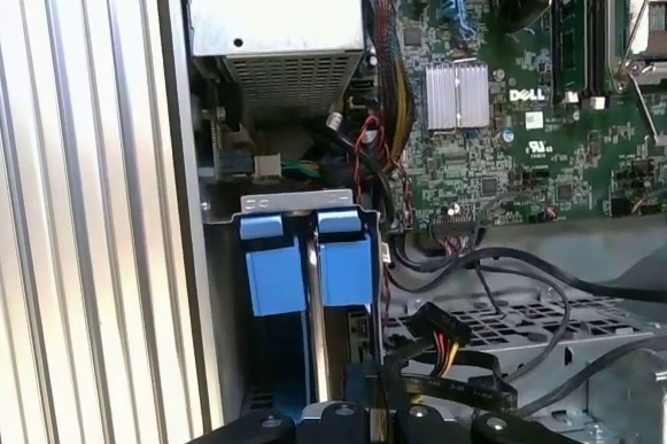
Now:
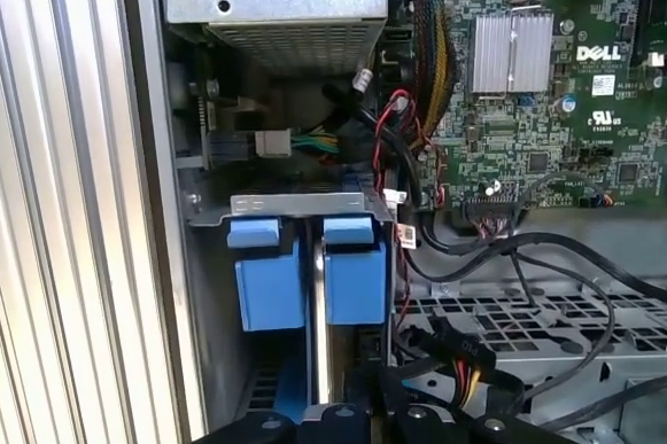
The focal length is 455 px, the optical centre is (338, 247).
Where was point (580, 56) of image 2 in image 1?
[512, 98]
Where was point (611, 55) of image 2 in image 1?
[536, 96]
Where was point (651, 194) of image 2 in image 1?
[586, 209]
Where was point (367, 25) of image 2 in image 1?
[348, 57]
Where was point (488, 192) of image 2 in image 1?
[450, 213]
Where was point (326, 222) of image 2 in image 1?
[320, 215]
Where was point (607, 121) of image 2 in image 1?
[541, 149]
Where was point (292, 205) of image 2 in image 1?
[292, 202]
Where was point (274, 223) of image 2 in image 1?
[278, 217]
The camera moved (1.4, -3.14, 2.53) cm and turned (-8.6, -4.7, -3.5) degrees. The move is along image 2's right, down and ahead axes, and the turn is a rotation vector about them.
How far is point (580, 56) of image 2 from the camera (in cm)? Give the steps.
Match in image 1: (512, 98)
Lens distortion: small
With the camera's turn undone = (512, 98) rotated by (8.6, 4.7, 3.5) degrees = (581, 24)
Shift in y = 24 - 56 = -32 px
Pixels from centre = 24 - 247 = -223 px
Depth = (focal length · move down - pixels from centre · move ahead) / shift = (455 · (-3.14) - (-223) · 2.53) / (-32) = (-1428.7 - (-564.19)) / (-32) = -864.51 / (-32) = 27.0 cm
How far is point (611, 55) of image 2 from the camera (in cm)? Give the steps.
Match in image 1: (536, 96)
Lens distortion: small
With the camera's turn undone = (536, 96) rotated by (8.6, 4.7, 3.5) degrees = (609, 22)
Shift in y = 22 - 55 = -33 px
Pixels from centre = 22 - 247 = -225 px
Depth = (focal length · move down - pixels from centre · move ahead) / shift = (455 · (-3.14) - (-225) · 2.53) / (-33) = (-1428.7 - (-569.25)) / (-33) = -859.45 / (-33) = 26.0 cm
